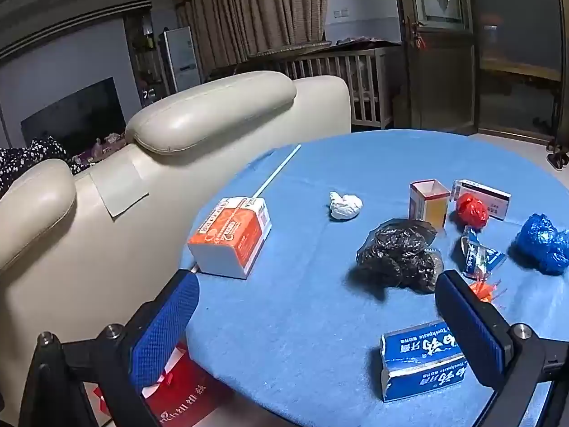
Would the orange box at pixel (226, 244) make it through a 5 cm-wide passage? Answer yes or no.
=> No
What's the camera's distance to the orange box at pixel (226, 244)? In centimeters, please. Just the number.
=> 39.9
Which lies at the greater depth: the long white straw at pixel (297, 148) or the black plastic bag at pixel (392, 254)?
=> long white straw
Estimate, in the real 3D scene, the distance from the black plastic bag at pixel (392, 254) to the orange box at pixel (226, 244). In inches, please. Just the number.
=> 9.5
